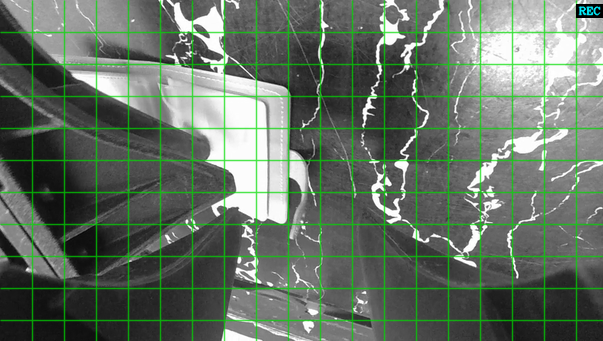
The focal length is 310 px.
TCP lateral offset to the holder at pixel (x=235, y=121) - 3.7 cm to the left.
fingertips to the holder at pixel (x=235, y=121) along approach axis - 6.0 cm.
